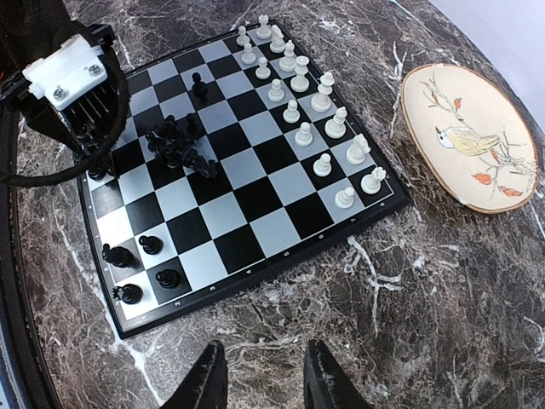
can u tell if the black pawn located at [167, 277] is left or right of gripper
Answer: Left.
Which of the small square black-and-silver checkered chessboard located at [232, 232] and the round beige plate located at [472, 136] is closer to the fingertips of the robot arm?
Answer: The small square black-and-silver checkered chessboard.
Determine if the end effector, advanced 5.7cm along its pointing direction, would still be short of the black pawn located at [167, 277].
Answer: Yep.
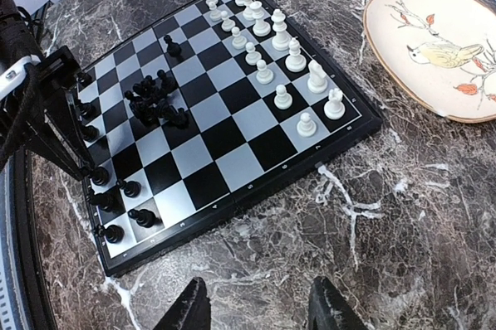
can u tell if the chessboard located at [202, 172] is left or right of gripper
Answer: Left.
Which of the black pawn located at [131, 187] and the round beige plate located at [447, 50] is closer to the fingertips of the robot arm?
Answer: The black pawn.
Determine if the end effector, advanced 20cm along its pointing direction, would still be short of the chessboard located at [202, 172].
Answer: Nope.
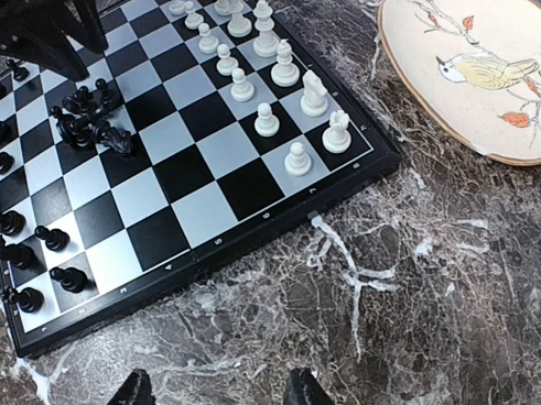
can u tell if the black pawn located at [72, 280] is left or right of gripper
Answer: Left.
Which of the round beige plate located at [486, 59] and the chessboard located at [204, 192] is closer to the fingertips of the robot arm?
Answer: The chessboard.
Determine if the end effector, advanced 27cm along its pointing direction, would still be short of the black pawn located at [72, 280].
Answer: Nope.
